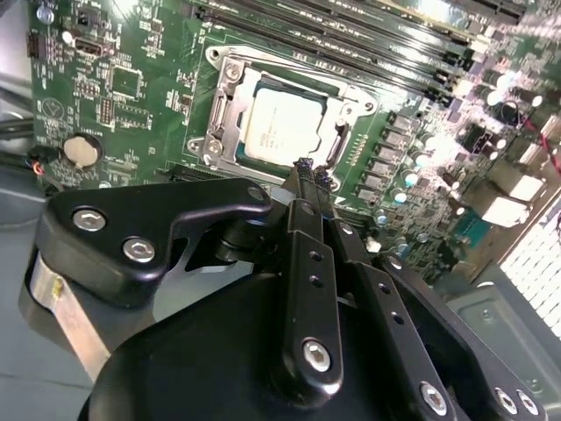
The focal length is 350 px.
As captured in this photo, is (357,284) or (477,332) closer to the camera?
(357,284)

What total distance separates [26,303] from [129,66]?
153 millimetres

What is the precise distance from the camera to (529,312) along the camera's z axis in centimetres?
19.9

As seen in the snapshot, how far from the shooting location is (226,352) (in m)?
0.06

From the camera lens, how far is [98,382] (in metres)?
0.05

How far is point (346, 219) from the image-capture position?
244mm

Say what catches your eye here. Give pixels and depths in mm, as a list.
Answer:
- cpu cover [230,83]: 195 mm

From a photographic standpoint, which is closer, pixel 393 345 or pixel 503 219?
pixel 393 345

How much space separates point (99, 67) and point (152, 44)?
0.03m

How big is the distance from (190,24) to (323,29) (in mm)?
70

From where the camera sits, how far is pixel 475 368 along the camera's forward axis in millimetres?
83

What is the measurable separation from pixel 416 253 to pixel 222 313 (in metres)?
0.23

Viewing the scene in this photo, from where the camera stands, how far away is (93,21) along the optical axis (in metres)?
0.18

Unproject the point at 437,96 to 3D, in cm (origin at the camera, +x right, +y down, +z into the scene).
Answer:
(8.8, -6.3, 19.2)

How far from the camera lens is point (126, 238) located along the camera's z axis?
0.07m

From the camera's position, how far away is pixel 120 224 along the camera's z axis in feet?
0.25

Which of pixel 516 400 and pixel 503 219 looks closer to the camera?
pixel 516 400

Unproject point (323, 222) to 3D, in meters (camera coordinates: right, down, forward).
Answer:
(0.016, 0.005, 0.127)
